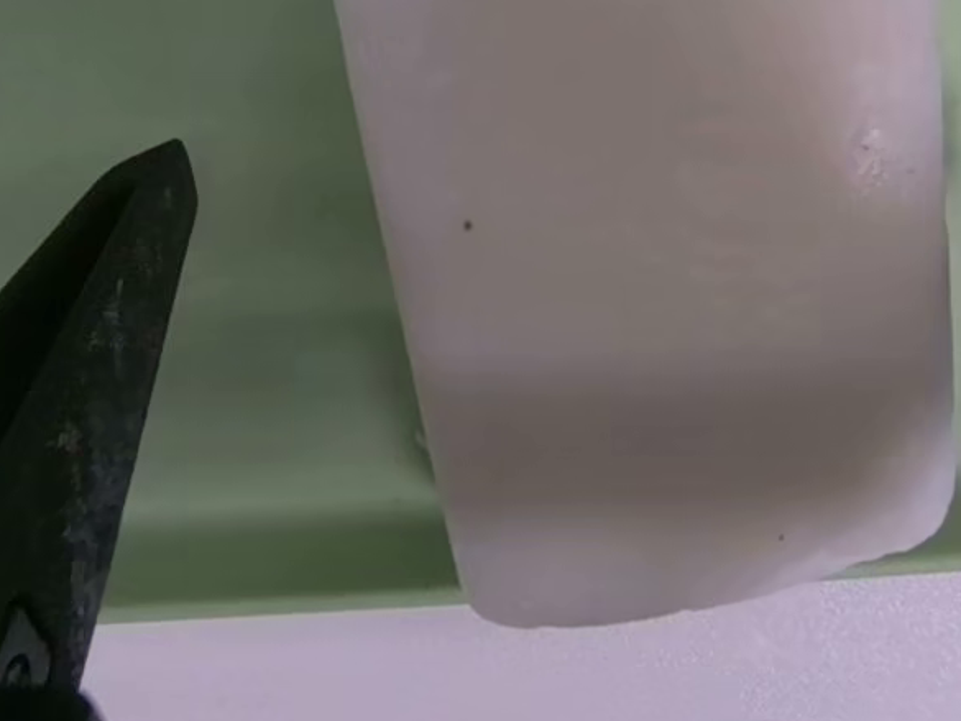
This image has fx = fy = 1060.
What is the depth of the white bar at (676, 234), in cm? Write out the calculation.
True size ≈ 5.8 cm
Endpoints: (393, 282), (945, 189)
Size in pixels = √((945 - 393)² + (282 - 189)²) = 560 px
Distance from the camera = focal length · true size / size in pixels = 1060 · 5.8 / 560 = 11.0 cm
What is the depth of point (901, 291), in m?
0.112
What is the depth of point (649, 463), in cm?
11.6
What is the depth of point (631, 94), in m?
0.104
